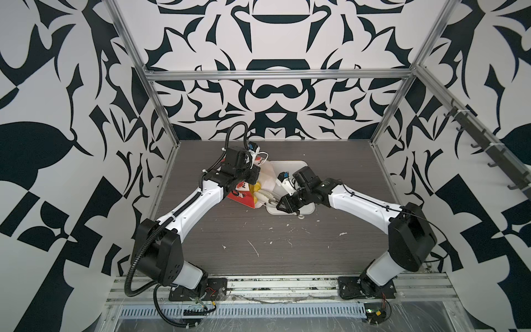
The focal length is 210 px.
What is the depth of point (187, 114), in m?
1.14
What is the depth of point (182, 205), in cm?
49.9
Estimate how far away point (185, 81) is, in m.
1.00
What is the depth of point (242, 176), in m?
0.70
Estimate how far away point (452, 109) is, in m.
0.72
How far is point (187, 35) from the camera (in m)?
0.84
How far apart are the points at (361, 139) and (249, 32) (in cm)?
86.1
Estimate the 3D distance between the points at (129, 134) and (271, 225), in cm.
70.8
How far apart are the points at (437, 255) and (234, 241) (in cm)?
80.6
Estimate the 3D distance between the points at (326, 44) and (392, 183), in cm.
76.3
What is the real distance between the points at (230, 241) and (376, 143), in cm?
100.1
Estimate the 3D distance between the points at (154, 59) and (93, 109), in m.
0.36
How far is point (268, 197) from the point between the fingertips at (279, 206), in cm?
6.3
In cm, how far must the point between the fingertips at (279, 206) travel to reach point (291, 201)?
10.3
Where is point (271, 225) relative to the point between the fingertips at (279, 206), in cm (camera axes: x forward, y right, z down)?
6.2, -3.1, 9.7
